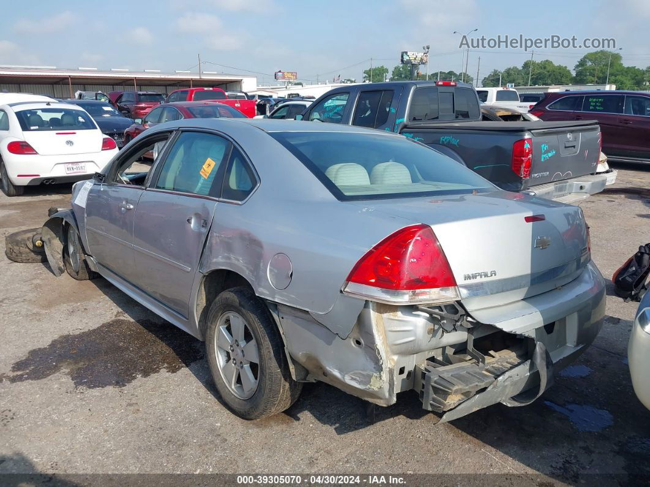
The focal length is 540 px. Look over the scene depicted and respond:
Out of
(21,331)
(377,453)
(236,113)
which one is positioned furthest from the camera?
(236,113)

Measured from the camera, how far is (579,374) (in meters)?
3.68

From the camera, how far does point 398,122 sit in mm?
7301

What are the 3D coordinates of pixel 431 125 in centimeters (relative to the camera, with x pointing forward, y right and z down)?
(683, 133, -148)

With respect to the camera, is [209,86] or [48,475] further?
[209,86]

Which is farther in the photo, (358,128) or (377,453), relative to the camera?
(358,128)

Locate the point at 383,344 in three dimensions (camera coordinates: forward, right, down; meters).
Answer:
(2.38, 0.26, 0.44)

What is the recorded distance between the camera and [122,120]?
52.0 ft

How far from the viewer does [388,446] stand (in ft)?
9.55

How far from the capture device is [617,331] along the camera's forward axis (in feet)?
14.1

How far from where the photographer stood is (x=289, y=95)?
143 ft

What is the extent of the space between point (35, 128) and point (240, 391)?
870 centimetres

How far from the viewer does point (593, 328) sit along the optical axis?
3094 mm

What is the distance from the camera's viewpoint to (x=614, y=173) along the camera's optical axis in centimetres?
724

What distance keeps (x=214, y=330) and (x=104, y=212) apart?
6.16 ft

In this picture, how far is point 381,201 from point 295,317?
2.48 feet

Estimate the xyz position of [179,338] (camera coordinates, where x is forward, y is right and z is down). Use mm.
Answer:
(4281, -1144, 746)

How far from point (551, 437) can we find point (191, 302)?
2241 millimetres

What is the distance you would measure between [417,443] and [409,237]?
124 cm

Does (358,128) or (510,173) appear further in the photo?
(510,173)

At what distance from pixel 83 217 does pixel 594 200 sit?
8586 mm

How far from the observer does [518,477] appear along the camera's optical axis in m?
2.67

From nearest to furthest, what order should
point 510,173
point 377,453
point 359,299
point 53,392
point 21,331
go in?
point 359,299 → point 377,453 → point 53,392 → point 21,331 → point 510,173
